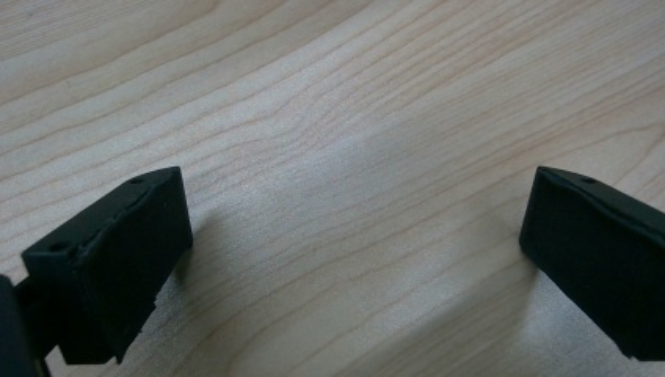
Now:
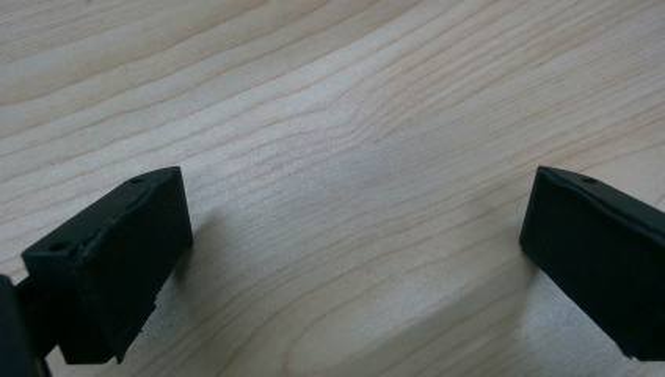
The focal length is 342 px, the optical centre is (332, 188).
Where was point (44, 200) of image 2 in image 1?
out of view
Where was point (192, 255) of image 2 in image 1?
on the gripper
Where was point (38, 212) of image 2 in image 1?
out of view
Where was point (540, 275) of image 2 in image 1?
on the gripper
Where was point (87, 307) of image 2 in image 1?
on the gripper
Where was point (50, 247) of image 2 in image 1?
on the gripper
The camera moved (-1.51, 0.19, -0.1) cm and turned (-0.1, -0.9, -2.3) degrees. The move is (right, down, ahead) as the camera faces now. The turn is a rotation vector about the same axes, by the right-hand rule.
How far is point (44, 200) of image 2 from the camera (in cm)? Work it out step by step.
Match in image 1: out of view, so can't triangulate
Depth by eye ≈ 10.1 cm
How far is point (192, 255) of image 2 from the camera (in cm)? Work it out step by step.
Match in image 1: it moves with the camera, so can't triangulate
Depth by eye ≈ 9.6 cm
